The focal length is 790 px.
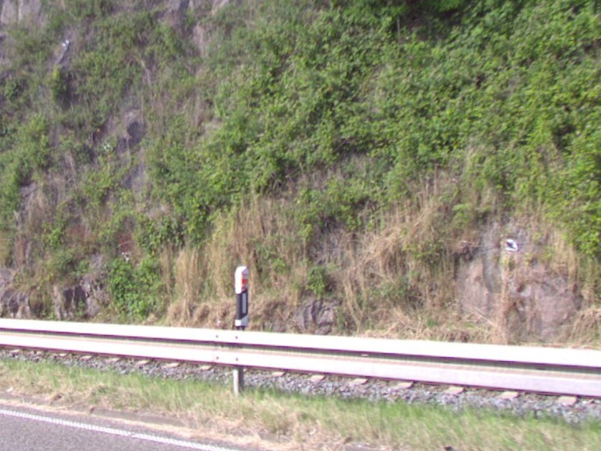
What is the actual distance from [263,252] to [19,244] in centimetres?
764

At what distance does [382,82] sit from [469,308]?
4733 mm

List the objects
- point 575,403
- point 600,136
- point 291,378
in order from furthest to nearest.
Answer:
point 600,136
point 291,378
point 575,403

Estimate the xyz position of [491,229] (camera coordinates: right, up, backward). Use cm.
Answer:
(329, -8, -1506)

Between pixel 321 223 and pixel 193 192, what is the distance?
300 cm

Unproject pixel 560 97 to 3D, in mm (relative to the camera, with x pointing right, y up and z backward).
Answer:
(4405, 2159, -15129)

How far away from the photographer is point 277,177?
17634 millimetres

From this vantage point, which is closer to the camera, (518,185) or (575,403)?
(575,403)

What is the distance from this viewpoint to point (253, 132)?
17.5m

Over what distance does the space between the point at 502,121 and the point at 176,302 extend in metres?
7.58

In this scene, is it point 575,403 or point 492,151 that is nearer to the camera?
point 575,403

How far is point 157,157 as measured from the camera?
61.6ft

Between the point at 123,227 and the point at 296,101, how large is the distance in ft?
17.7

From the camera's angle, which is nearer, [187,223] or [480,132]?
[480,132]

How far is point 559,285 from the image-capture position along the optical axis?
14122 millimetres

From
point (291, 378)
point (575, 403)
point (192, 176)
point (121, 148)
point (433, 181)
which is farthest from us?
point (121, 148)

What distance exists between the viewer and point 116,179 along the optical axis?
1993 cm

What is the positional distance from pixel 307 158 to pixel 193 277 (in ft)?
11.7

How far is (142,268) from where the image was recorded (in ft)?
59.9

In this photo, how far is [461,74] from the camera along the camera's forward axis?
636 inches

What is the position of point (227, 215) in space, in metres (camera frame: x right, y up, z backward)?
(-1.60, 0.21, -17.06)

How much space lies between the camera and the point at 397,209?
52.9 ft

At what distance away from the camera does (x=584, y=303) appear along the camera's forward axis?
13904 millimetres
